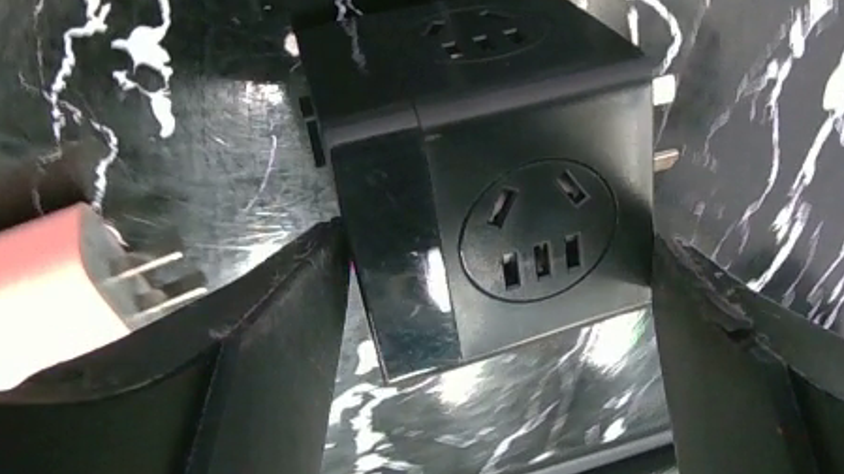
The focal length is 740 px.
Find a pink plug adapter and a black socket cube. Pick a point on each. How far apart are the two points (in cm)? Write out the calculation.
Pink plug adapter: pixel (23, 300), depth ≈ 14.4 cm
Black socket cube: pixel (478, 121), depth ≈ 12.1 cm
Gap in the image plane ≈ 9.8 cm
Depth gap = 14.4 − 12.1 = 2.3 cm
Straight-line distance = √(gap in the image plane² + depth gap²) = √(9.8² + 2.3²) = 10.1 cm
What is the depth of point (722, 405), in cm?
10.1
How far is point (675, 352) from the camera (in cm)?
12.8
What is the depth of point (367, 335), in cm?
22.6
